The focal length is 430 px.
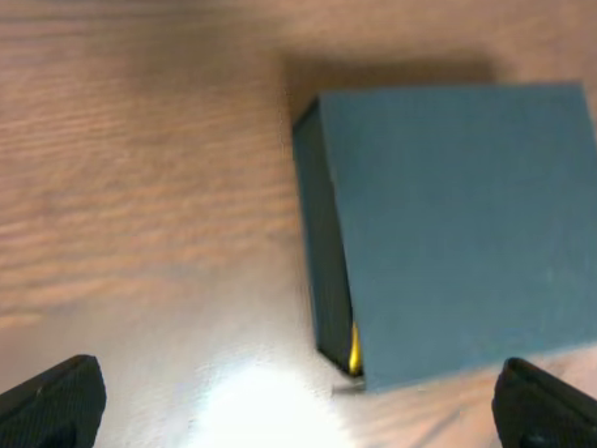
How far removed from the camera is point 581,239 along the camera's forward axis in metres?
0.29

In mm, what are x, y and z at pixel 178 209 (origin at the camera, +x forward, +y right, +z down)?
(320, -91, -11)

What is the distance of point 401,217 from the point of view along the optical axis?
0.27 meters

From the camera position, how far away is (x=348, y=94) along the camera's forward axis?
27.0 centimetres

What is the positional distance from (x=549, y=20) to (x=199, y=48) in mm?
335

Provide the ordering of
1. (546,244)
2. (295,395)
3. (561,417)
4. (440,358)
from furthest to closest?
(295,395) → (546,244) → (440,358) → (561,417)

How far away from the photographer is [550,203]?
29.4 centimetres

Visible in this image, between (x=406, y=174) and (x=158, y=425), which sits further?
(x=158, y=425)

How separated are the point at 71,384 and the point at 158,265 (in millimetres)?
238

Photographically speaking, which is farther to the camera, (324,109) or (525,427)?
(324,109)

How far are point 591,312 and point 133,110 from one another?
355 mm

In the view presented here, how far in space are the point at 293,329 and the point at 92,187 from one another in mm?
185

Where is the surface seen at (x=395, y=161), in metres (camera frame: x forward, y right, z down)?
(0.273, 0.062, -0.040)

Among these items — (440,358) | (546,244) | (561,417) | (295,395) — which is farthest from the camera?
(295,395)

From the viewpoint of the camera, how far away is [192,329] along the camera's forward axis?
316 millimetres

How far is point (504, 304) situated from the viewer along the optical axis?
0.915ft

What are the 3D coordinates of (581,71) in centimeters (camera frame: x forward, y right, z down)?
(41.5, 27.7, -15.0)

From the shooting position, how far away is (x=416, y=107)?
27.9 cm

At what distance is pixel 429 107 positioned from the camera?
282mm

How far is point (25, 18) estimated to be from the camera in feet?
1.00

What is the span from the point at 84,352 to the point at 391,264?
0.22 meters

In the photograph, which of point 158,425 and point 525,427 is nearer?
point 525,427

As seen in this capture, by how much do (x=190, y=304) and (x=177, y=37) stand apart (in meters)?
0.21
